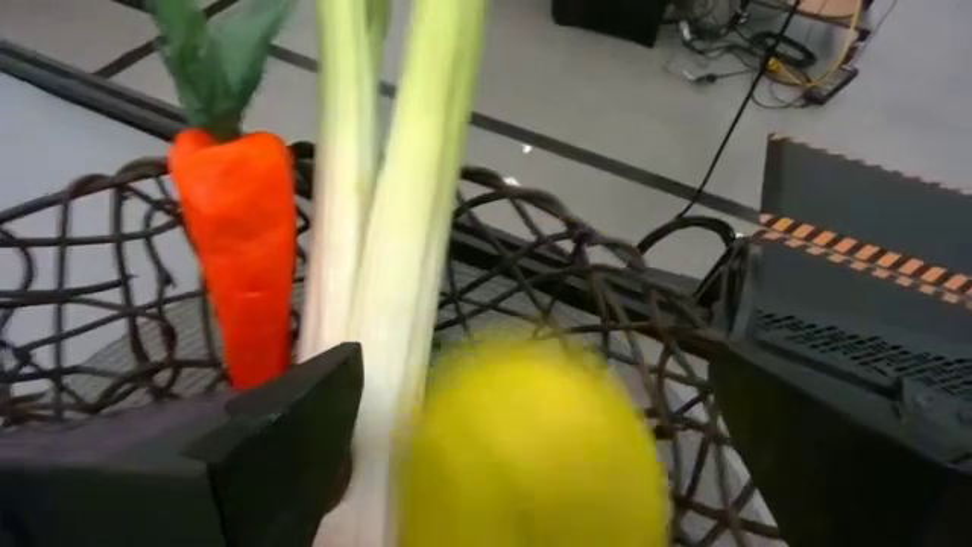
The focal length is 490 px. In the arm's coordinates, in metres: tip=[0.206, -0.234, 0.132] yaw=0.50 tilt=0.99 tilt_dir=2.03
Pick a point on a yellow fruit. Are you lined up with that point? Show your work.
Yellow fruit: at (532, 471)
Spot straight below the gripper: (514, 424)
Error right in the picture ≈ 0.004 m
Error up in the picture ≈ -0.014 m
Picture right, in the arm's axes = (cos(yaw), sin(yaw)) = (cos(0.50), sin(0.50)) = (0.878, 0.479)
Picture up, in the arm's axes = (-sin(yaw), cos(yaw)) = (-0.479, 0.878)
Move = error right · picture right + error up · picture up = 0.004 · (0.878, 0.479) + (-0.014) · (-0.479, 0.878) = (0.010, -0.010) m
New position = tip + move = (0.206, -0.234) + (0.010, -0.010) = (0.216, -0.244) m
Distance to move = √(0.010² + (-0.010)²) = 0.014 m
Lined up (within 0.02 m)? 0.014 < 0.02, so yes
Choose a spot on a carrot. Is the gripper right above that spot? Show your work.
Carrot: at (231, 167)
Spot straight below the gripper: (514, 424)
Error right in the picture ≈ -0.090 m
Error up in the picture ≈ 0.066 m
Picture right, in the arm's axes = (cos(yaw), sin(yaw)) = (cos(0.50), sin(0.50)) = (0.878, 0.479)
Picture up, in the arm's axes = (-sin(yaw), cos(yaw)) = (-0.479, 0.878)
Move = error right · picture right + error up · picture up = -0.090 · (0.878, 0.479) + 0.066 · (-0.479, 0.878) = (-0.111, 0.015) m
New position = tip + move = (0.206, -0.234) + (-0.111, 0.015) = (0.095, -0.219) m
Distance to move = √((-0.111)² + 0.015²) = 0.112 m
Lined up (within 0.02 m)? 0.112 ≥ 0.02, so no
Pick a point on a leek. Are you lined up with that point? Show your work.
Leek: at (383, 225)
Spot straight below the gripper: (514, 424)
Error right in the picture ≈ -0.042 m
Error up in the picture ≈ 0.054 m
Picture right, in the arm's axes = (cos(yaw), sin(yaw)) = (cos(0.50), sin(0.50)) = (0.878, 0.479)
Picture up, in the arm's axes = (-sin(yaw), cos(yaw)) = (-0.479, 0.878)
Move = error right · picture right + error up · picture up = -0.042 · (0.878, 0.479) + 0.054 · (-0.479, 0.878) = (-0.063, 0.027) m
New position = tip + move = (0.206, -0.234) + (-0.063, 0.027) = (0.143, -0.207) m
Distance to move = √((-0.063)² + 0.027²) = 0.069 m
Lined up (within 0.02 m)? 0.069 ≥ 0.02, so no
